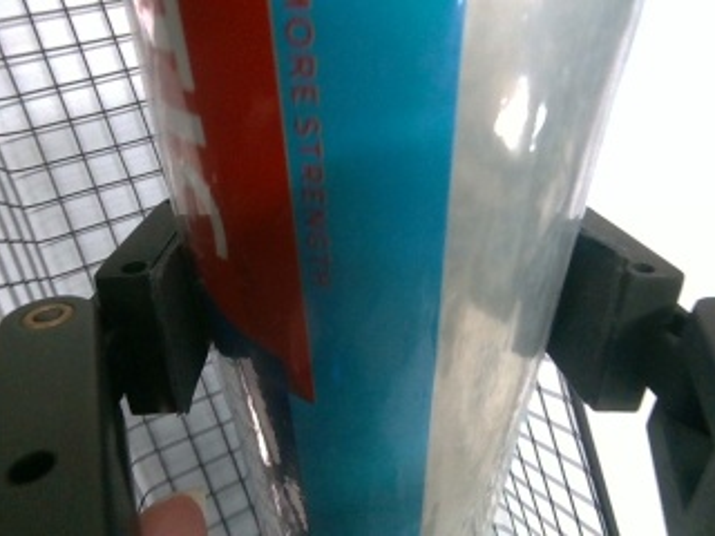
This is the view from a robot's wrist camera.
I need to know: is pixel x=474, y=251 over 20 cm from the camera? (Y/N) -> N
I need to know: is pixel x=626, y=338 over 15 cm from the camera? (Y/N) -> N
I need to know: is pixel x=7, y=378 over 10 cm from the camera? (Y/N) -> N
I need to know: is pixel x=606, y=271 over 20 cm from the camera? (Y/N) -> N
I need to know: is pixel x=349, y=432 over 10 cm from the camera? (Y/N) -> N
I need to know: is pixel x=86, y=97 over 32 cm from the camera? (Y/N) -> N
